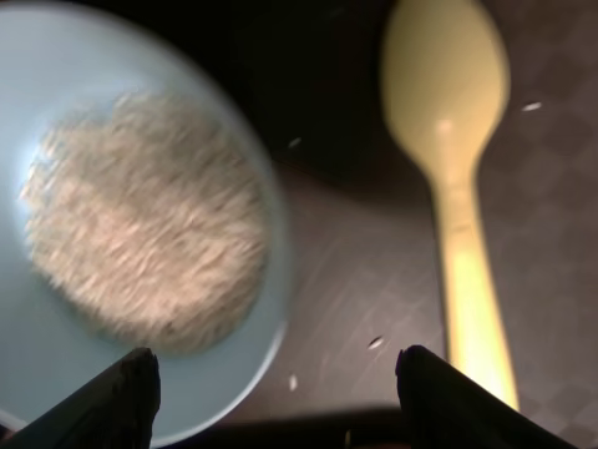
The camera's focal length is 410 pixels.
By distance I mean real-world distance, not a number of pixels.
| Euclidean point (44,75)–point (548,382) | 197 millimetres. |
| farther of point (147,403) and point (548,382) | Point (548,382). |
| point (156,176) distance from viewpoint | 131 millimetres. |
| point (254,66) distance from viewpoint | 129 millimetres. |
